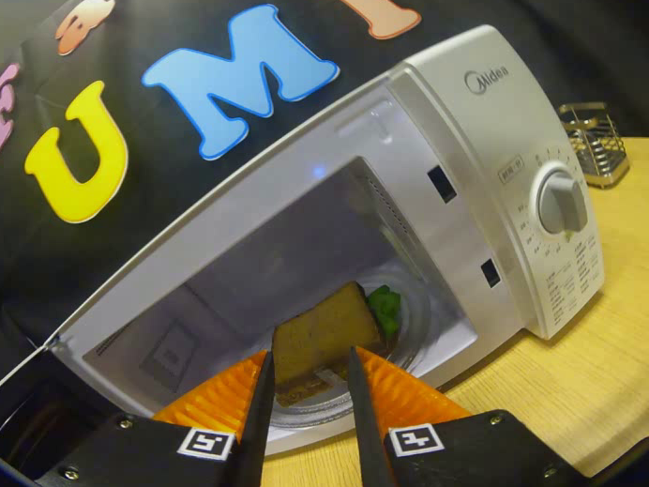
**Question:** I'd like to know how much farther the point at [98, 151] is than the point at [235, 223] from where the camera is. A rough figure will do.
**Answer:** The depth gap between the point at [235, 223] and the farther point at [98, 151] is 0.36 meters.

**Question:** I'd like to know how much farther the point at [100, 53] is than the point at [497, 144] from where the camera is. A rough figure will do.
**Answer:** The depth gap between the point at [497, 144] and the farther point at [100, 53] is 0.32 meters.

**Question:** I'd like to know how much farther the point at [415, 359] is than the point at [531, 118] from where the camera is. A rough figure will do.
**Answer:** The depth gap between the point at [531, 118] and the farther point at [415, 359] is 0.10 meters.

**Question:** What's the depth of the point at [87, 173] in this frame? A rough figure will do.
**Answer:** From where the picture was taken, the point at [87, 173] is about 0.53 meters away.

